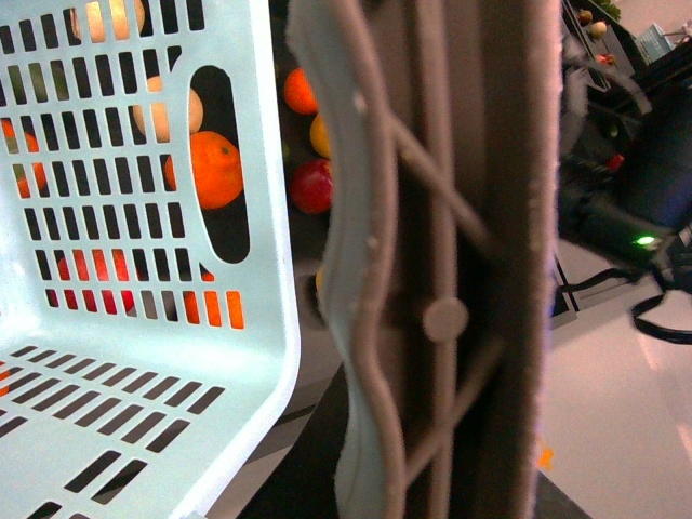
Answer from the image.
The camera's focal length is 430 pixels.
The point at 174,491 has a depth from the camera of 6.7 inches.
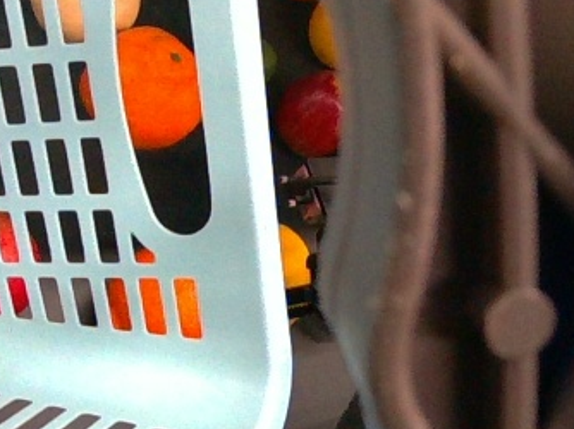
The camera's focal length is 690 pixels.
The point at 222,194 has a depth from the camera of 8.9 inches.
